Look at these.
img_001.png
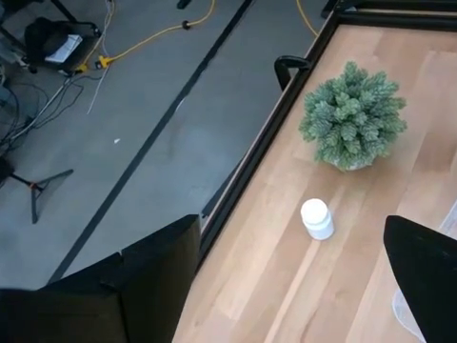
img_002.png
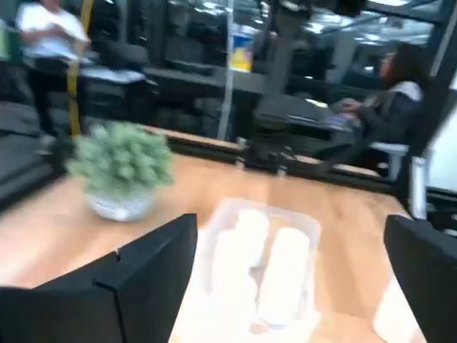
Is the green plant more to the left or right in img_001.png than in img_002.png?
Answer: right
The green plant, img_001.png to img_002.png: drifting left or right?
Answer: left
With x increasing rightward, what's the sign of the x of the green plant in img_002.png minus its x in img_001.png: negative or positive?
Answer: negative
